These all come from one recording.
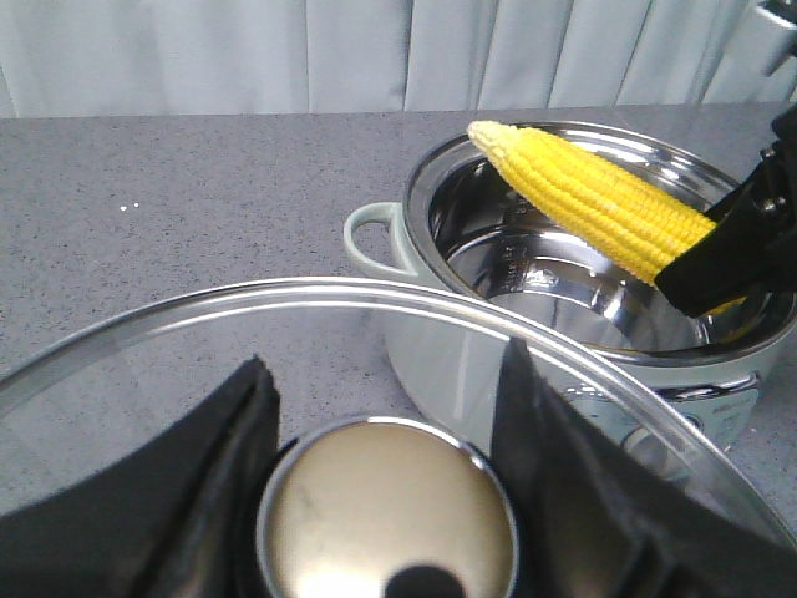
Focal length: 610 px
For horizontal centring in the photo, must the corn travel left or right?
left
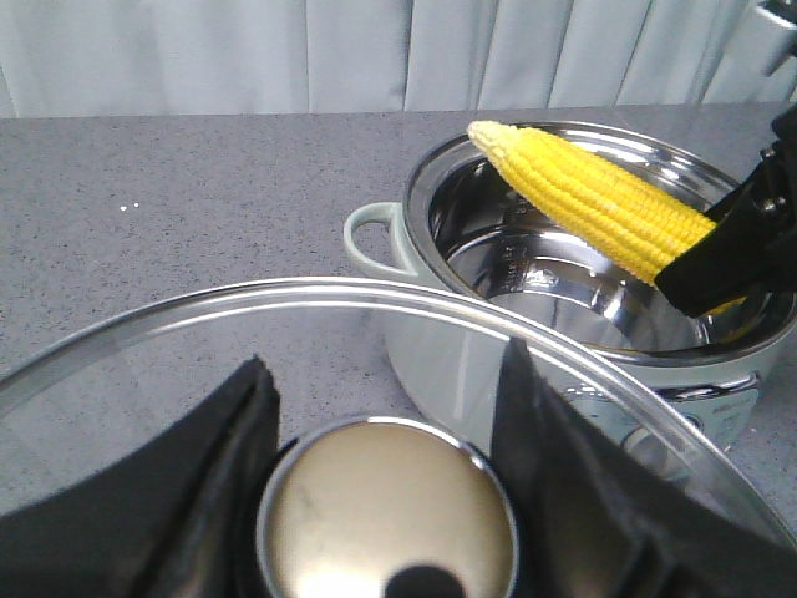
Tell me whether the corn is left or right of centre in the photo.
right
